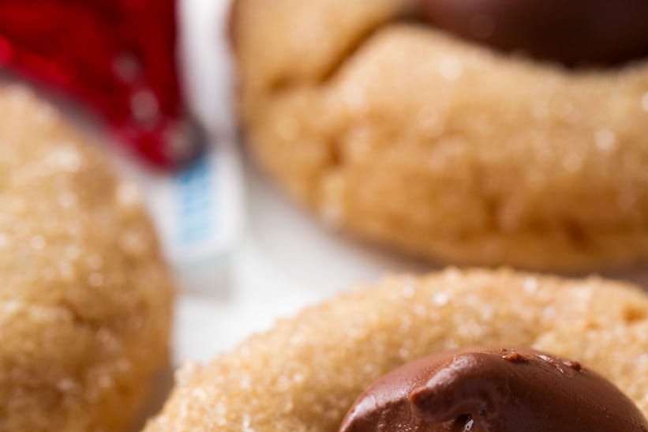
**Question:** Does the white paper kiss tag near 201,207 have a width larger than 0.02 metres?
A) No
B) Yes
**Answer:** A

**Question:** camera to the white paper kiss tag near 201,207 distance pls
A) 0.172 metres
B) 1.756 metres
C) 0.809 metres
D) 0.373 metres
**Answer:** A

